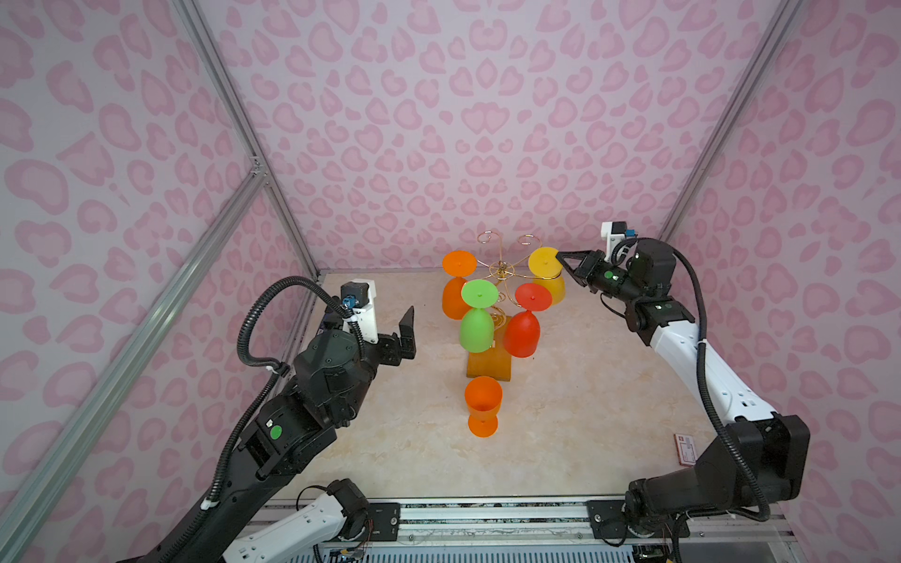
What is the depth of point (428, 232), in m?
1.149
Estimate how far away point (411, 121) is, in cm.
89.2
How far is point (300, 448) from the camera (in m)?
0.400
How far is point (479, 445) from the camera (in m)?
0.859
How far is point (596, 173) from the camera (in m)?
1.001
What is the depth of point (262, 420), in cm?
41.5
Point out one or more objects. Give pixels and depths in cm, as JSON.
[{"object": "wooden rack base", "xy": [493, 361], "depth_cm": 98.3}]
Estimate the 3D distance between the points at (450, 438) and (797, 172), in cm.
95.0
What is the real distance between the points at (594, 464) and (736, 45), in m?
0.987
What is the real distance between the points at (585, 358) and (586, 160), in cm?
55.4
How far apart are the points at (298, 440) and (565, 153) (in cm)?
91.7
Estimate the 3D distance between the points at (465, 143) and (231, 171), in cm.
58.1
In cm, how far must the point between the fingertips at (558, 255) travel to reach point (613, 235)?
11.8
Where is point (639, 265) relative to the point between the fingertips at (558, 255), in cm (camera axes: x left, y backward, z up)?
-9.8, 16.0, -3.7
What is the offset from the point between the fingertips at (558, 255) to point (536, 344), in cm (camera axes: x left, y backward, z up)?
3.9, -4.0, -19.9
